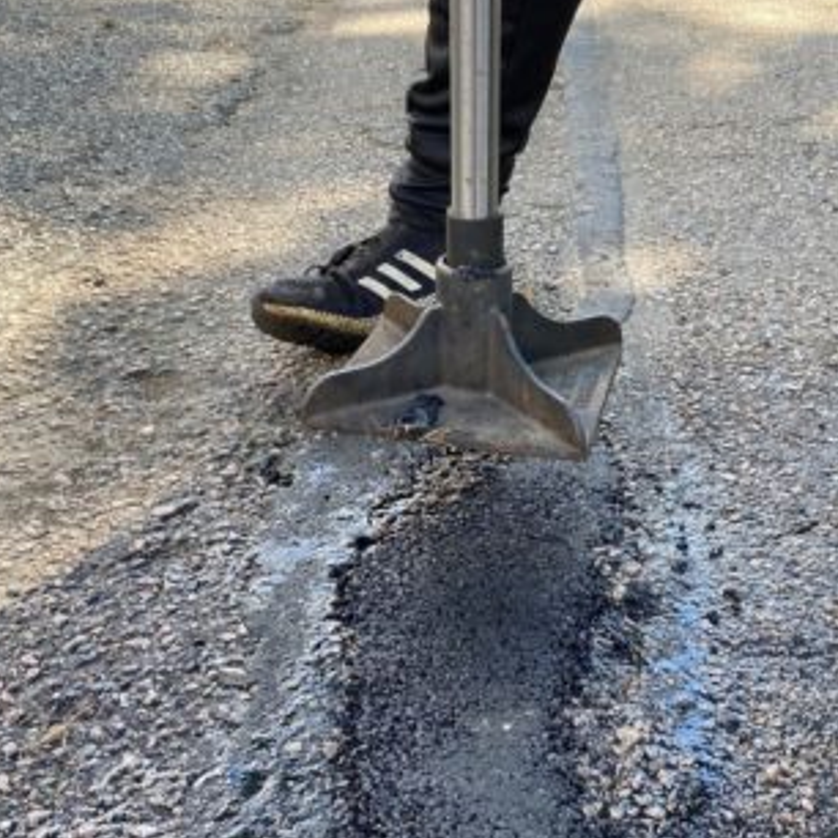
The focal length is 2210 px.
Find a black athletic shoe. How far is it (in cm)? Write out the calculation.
Location: (349, 288)
Endpoints: (264, 332), (442, 245)
Size in the image = sqrt((442 - 264)^2 + (332 - 245)^2) = 198 px
Actual size ≈ 15.8 cm
Distance from the camera = focal length * actual size / size in the image = 2210 * 15.8 / 198 = 176.4 cm
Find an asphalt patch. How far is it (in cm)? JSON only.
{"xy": [477, 784], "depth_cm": 134.1}
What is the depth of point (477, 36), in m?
1.462
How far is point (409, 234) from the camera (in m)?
1.760
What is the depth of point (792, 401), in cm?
179.0
